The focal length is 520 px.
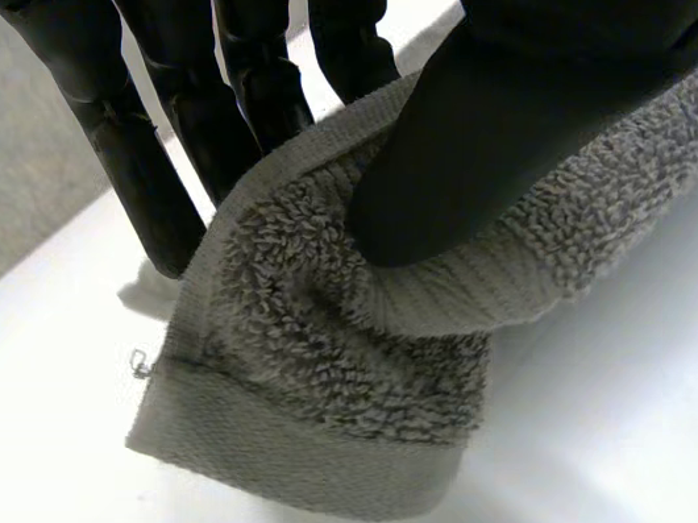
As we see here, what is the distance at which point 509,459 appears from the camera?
0.808ft

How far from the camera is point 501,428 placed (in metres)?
0.255

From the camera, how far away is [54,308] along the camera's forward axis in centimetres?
46.2

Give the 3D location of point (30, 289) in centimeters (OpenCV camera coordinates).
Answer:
(-32.5, 2.8, 51.1)

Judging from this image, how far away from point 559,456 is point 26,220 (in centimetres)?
58.1

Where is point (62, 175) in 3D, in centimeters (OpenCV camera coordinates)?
(-32.7, -9.8, 57.2)

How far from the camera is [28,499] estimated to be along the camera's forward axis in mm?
335

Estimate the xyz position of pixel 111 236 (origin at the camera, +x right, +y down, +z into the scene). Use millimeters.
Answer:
(-239, -25, 508)

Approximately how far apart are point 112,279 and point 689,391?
0.426 meters

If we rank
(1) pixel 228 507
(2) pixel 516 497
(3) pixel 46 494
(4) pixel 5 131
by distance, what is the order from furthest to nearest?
(4) pixel 5 131 > (3) pixel 46 494 > (1) pixel 228 507 > (2) pixel 516 497

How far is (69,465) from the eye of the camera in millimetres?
338

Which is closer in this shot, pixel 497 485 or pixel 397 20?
pixel 497 485

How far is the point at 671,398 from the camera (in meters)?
0.239

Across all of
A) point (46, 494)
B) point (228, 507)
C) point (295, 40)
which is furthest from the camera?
point (295, 40)

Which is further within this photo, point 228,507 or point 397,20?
point 397,20

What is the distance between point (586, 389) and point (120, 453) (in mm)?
281

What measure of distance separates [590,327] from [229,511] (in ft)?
0.711

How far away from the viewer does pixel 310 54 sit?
23.70 inches

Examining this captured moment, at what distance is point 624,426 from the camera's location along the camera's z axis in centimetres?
23.9

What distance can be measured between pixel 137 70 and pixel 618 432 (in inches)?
22.85

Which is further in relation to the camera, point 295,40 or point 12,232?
point 295,40

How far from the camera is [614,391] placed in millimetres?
250

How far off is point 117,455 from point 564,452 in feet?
0.876
